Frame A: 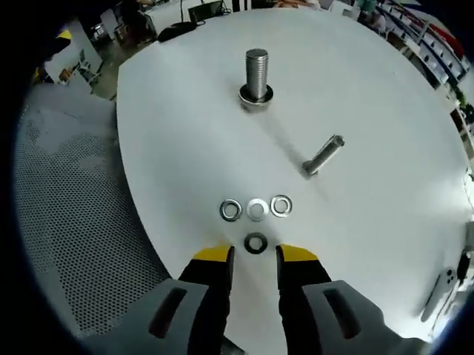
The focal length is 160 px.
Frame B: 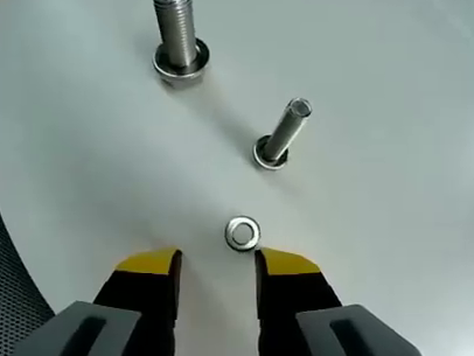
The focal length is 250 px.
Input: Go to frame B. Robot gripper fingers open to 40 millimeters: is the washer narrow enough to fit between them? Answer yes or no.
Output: yes
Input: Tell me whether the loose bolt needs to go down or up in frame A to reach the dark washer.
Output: down
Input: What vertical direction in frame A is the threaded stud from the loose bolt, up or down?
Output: up
